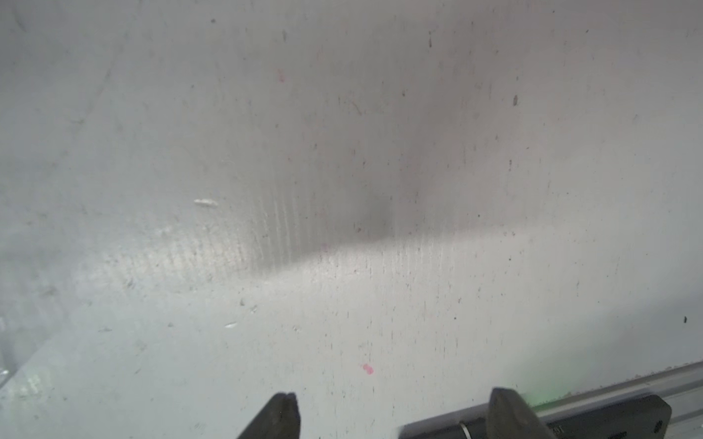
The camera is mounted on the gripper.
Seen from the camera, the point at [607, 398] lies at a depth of 210 mm.
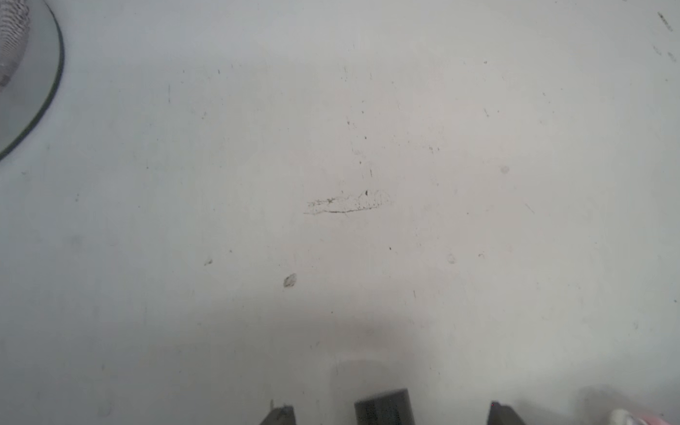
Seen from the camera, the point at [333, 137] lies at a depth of 177 mm.
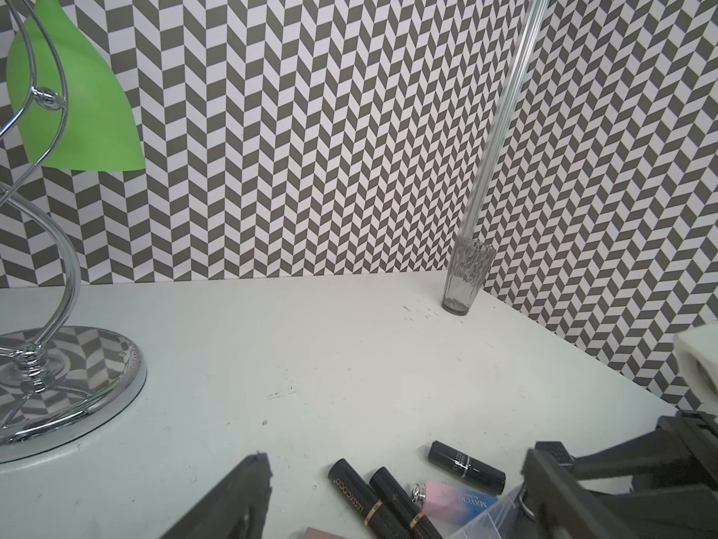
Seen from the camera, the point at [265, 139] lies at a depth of 524 mm.
